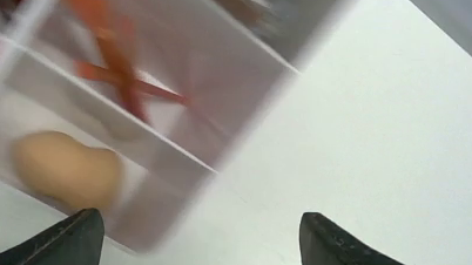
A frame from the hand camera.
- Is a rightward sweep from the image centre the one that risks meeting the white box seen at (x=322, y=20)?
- yes
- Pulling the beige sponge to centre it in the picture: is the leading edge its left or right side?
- right
